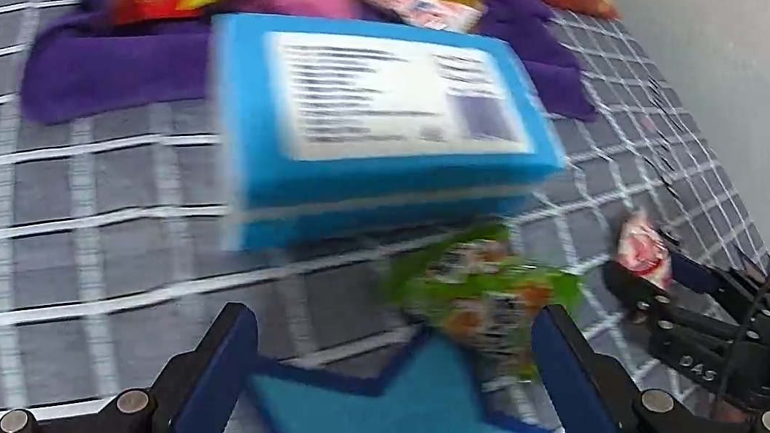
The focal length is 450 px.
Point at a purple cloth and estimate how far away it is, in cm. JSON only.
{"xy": [82, 69], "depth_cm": 16.6}
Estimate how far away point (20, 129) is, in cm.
16.2
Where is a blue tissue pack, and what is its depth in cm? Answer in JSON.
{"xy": [351, 125], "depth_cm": 16.8}
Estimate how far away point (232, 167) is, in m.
0.15
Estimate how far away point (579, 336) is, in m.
0.09
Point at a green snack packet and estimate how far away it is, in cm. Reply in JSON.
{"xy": [469, 287], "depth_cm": 17.6}
